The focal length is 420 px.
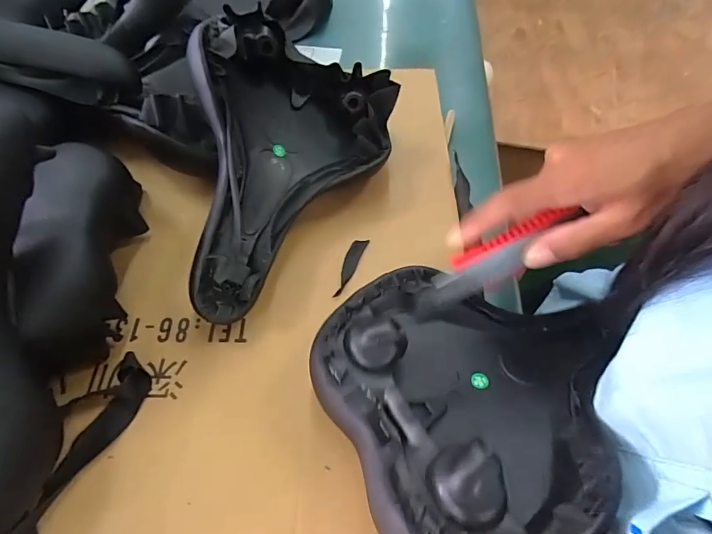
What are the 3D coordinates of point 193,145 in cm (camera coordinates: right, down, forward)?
(-13.5, -10.1, 34.3)

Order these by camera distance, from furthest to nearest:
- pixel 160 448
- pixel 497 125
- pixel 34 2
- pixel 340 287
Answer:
pixel 497 125 > pixel 34 2 > pixel 340 287 > pixel 160 448

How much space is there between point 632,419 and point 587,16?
1.05 m

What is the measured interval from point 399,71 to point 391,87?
0.434 ft

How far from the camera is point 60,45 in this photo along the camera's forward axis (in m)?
0.35

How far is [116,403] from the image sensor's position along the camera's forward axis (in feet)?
0.91

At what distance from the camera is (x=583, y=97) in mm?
761

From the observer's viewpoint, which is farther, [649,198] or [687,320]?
[649,198]

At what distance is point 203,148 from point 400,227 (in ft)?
0.59

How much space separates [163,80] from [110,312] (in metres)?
0.25

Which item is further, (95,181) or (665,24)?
(665,24)

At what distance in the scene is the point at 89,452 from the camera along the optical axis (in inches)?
10.36

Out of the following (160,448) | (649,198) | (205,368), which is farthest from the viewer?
(205,368)

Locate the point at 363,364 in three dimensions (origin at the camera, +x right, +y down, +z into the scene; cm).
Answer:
(0.4, 5.6, 24.1)

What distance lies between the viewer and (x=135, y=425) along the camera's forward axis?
0.893 feet

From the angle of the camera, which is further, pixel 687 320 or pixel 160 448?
pixel 160 448

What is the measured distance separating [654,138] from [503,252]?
9.9 cm

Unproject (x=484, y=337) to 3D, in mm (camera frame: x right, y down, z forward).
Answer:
(84, 46, 275)

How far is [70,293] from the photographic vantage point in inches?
10.23

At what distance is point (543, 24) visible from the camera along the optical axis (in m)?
0.92

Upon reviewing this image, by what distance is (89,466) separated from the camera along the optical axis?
0.847 ft

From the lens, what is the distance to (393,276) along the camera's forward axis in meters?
0.28

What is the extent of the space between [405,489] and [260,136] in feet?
0.88
